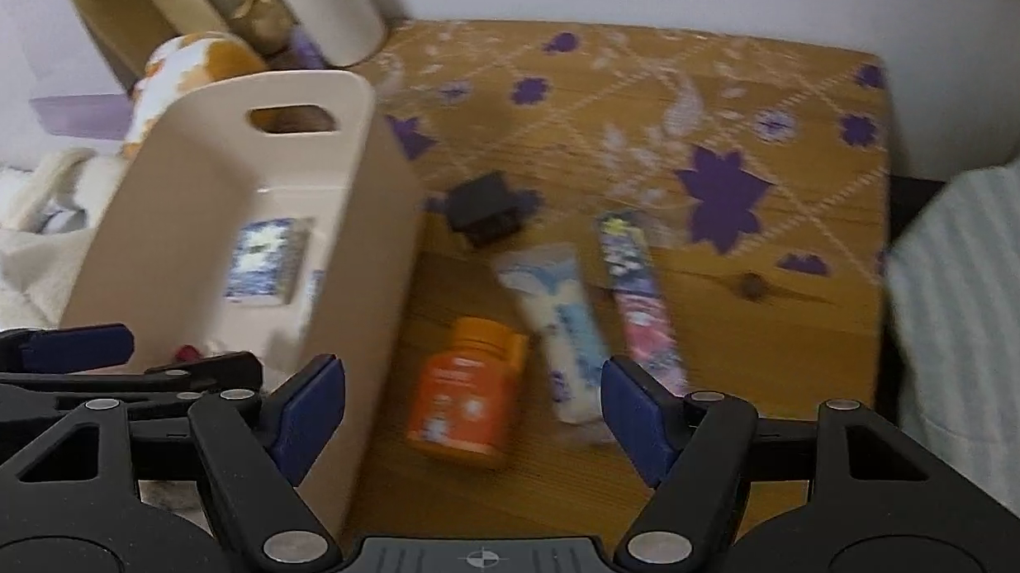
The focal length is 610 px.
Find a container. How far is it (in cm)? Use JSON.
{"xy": [353, 267], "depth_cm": 31.1}
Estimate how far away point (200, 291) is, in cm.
42.9
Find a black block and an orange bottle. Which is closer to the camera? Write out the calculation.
Black block: pixel (485, 209), depth ≈ 37.6 cm
Orange bottle: pixel (468, 390), depth ≈ 31.2 cm
Compare the depths: 31.2 < 37.6
Answer: orange bottle
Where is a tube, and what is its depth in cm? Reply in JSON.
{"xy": [559, 324], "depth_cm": 33.6}
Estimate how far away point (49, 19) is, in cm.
58.5
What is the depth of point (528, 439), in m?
0.320
